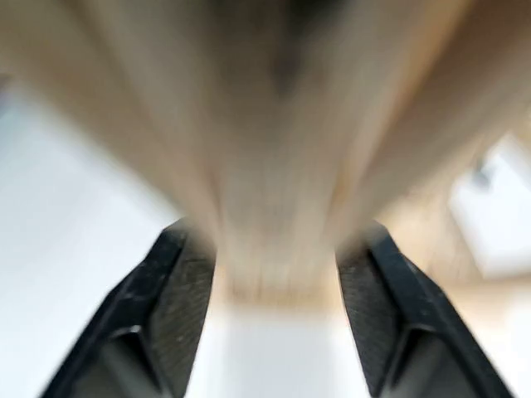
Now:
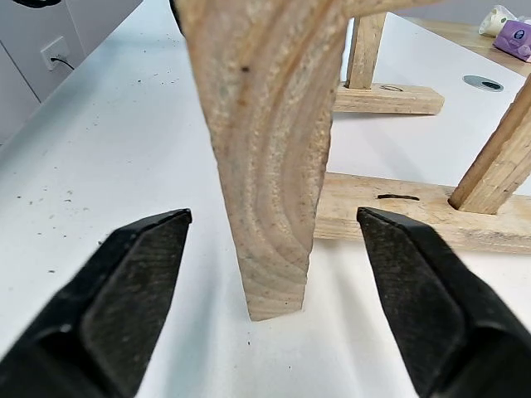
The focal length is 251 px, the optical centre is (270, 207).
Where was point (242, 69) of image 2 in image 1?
moved
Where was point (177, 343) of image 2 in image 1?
out of view
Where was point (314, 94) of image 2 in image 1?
moved
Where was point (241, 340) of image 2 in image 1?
out of view
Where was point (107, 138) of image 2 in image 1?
[0, 200]
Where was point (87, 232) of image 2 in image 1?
out of view
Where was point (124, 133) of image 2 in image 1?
[20, 193]
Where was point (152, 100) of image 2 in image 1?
[72, 137]
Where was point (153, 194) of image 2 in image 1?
[14, 302]
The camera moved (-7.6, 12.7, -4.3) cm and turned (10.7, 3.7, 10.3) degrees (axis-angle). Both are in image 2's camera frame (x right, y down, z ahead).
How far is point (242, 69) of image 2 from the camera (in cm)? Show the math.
In image 1: it moved, so can't triangulate
Depth ≈ 5.1 cm
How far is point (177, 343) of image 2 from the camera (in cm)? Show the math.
In image 1: out of view, so can't triangulate
Depth ≈ 11.3 cm
